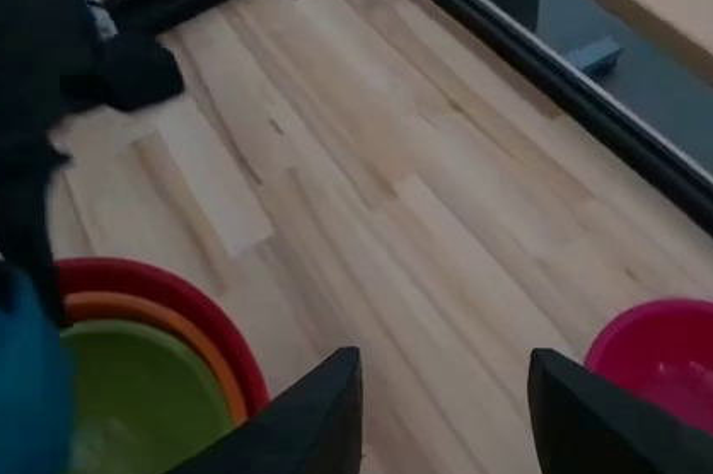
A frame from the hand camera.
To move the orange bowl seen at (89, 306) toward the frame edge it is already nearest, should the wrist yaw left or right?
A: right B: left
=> A: right
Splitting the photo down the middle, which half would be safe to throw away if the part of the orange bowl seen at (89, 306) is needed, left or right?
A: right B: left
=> A: right
